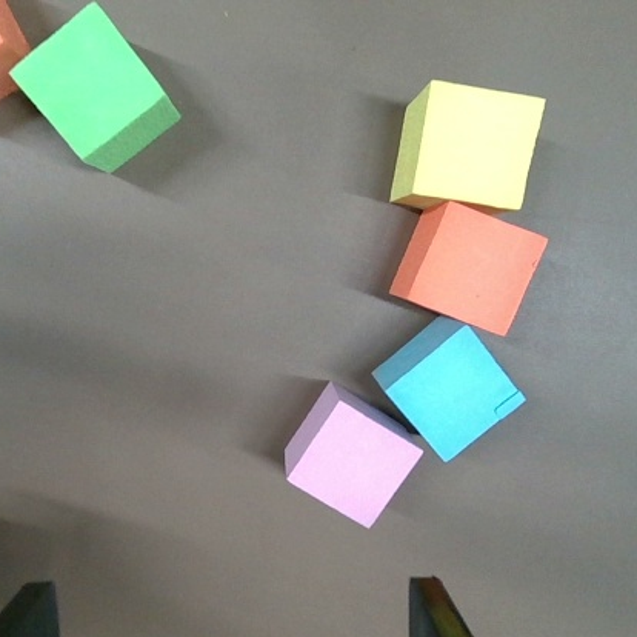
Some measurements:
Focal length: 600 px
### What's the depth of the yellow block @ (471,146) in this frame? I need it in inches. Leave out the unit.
12.7

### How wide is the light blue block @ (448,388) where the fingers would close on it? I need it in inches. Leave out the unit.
2.4

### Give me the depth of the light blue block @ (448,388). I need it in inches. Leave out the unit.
13.8

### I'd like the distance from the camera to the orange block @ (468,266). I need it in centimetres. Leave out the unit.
33.6

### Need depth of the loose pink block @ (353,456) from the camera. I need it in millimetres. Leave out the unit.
355

